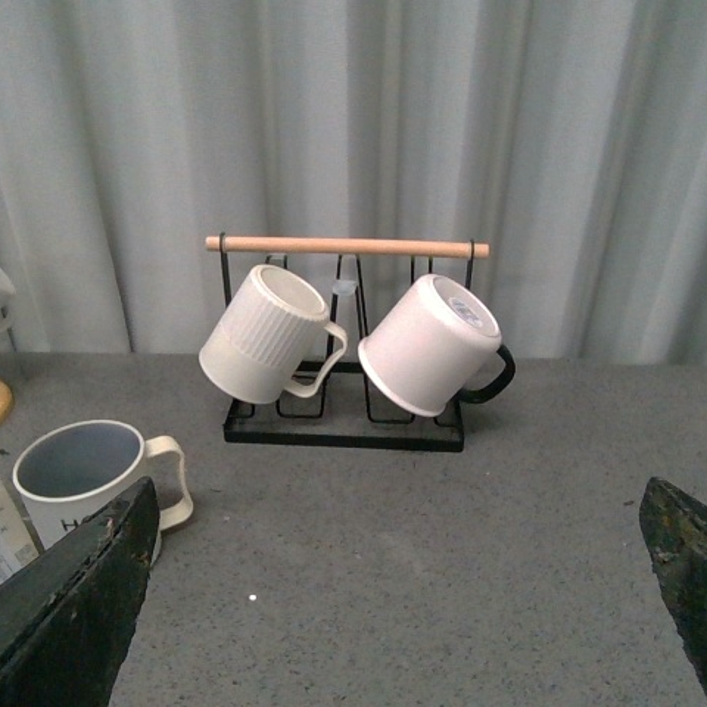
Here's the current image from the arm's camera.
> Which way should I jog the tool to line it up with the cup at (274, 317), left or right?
left
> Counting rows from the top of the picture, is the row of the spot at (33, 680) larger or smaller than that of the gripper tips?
larger
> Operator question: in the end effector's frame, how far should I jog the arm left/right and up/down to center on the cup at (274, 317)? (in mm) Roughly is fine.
left 61, down 135
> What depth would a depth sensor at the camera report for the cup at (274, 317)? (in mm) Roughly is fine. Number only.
468
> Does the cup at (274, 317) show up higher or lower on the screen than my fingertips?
higher
